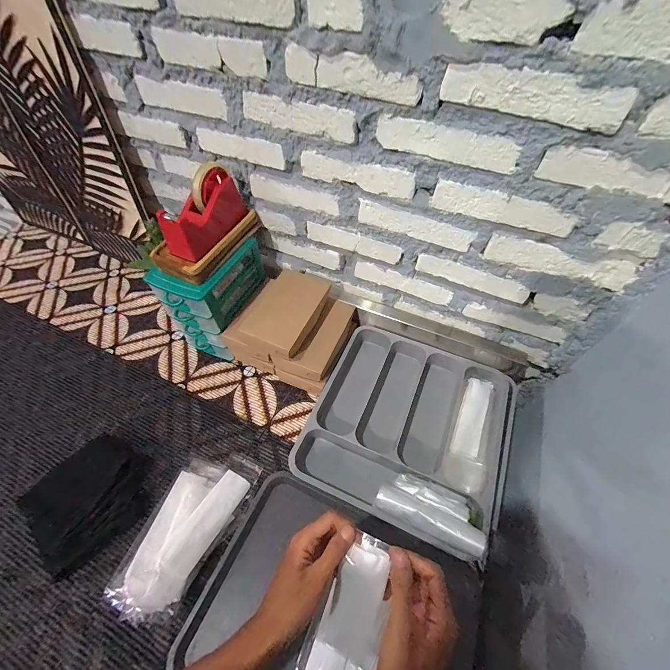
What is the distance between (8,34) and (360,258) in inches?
28.85

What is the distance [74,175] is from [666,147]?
1082 mm

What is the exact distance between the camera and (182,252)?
54.1 cm

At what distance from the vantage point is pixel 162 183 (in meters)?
0.69

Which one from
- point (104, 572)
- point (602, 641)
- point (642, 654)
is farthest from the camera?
point (104, 572)

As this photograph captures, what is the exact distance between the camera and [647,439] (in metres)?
0.38

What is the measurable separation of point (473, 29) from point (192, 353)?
702 millimetres

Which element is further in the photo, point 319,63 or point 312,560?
point 319,63

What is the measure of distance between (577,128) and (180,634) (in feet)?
2.59

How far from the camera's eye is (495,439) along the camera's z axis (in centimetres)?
55.7

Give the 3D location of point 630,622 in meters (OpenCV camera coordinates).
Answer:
(0.290, 0.283, 0.311)

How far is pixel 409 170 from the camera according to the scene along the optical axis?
463mm

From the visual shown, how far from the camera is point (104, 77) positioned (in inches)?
21.67

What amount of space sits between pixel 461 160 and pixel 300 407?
0.50 m

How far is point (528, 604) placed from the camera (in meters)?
0.46

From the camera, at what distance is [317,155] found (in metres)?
0.51

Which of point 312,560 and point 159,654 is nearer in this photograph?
point 312,560

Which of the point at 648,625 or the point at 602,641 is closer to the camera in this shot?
the point at 648,625

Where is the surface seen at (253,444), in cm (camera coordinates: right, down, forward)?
(-15.4, 20.7, 59.6)

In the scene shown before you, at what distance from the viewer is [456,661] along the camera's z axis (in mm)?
418

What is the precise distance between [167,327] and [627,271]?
2.864 ft

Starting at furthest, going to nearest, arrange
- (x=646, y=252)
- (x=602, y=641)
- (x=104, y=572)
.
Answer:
1. (x=104, y=572)
2. (x=646, y=252)
3. (x=602, y=641)

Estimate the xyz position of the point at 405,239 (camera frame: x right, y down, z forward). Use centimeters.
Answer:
(12.2, -16.5, 54.6)
